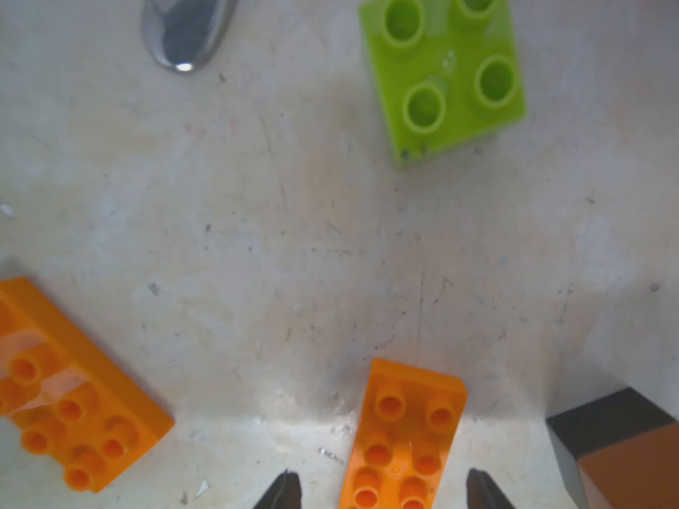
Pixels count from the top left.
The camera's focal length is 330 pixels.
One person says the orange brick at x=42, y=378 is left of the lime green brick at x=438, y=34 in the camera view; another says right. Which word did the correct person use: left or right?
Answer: Left
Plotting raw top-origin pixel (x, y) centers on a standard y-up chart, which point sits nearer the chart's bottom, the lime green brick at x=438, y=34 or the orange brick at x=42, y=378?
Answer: The lime green brick
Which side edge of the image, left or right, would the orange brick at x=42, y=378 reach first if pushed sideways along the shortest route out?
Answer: Left
